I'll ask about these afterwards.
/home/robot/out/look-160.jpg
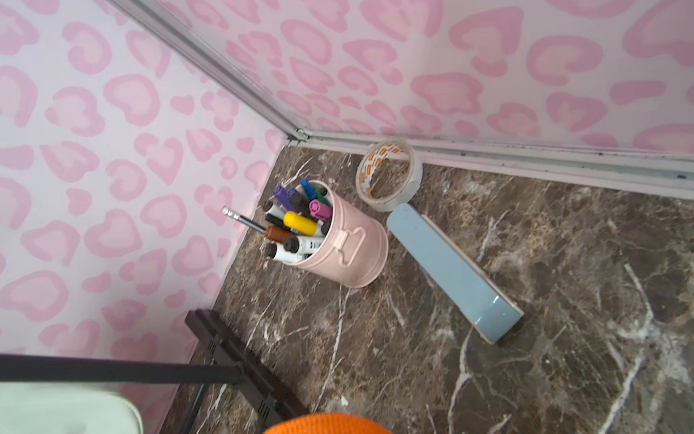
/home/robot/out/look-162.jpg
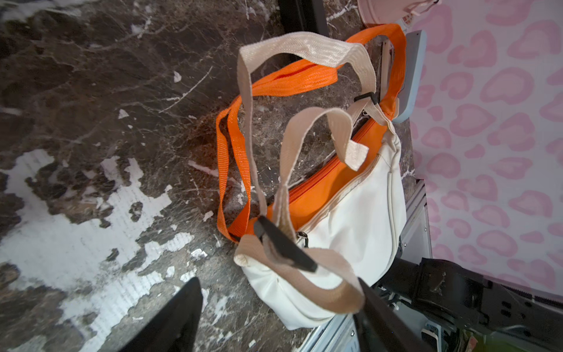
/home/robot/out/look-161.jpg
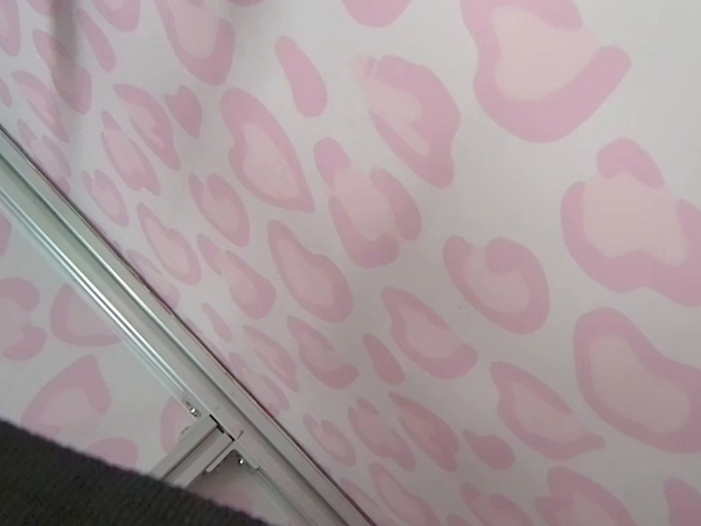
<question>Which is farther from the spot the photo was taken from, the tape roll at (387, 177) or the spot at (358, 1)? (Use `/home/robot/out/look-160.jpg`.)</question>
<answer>tape roll at (387, 177)</answer>
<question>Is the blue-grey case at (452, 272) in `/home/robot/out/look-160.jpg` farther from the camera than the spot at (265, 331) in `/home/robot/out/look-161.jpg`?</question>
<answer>No</answer>
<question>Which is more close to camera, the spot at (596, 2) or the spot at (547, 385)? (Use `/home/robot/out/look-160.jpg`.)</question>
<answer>spot at (596, 2)</answer>
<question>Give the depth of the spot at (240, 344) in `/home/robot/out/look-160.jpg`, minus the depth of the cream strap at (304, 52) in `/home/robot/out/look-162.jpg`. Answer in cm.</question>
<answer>35.6</answer>
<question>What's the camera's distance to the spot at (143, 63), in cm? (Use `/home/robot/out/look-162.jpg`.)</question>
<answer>15.6</answer>
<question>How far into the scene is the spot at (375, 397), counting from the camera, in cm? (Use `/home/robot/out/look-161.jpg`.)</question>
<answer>40.9</answer>
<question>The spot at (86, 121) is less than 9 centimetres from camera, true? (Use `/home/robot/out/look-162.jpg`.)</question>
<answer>No</answer>
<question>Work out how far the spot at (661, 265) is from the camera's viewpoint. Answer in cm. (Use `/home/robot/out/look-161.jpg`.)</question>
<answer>20.1</answer>
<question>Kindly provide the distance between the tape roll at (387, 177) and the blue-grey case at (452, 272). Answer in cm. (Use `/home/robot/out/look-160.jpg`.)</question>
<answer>18.5</answer>
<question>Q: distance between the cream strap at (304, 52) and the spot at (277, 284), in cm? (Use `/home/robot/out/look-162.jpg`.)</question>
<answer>20.8</answer>
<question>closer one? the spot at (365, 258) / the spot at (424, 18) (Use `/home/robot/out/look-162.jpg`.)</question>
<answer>spot at (365, 258)</answer>
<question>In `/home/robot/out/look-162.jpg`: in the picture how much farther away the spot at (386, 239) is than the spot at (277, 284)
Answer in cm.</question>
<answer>10.8</answer>
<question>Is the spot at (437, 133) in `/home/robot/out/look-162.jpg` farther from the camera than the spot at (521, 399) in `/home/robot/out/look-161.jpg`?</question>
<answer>Yes</answer>
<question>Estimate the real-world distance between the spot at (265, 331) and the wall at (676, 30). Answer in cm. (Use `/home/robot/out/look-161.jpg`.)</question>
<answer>36.0</answer>
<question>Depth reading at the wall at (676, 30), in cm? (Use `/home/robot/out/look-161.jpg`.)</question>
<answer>15.9</answer>
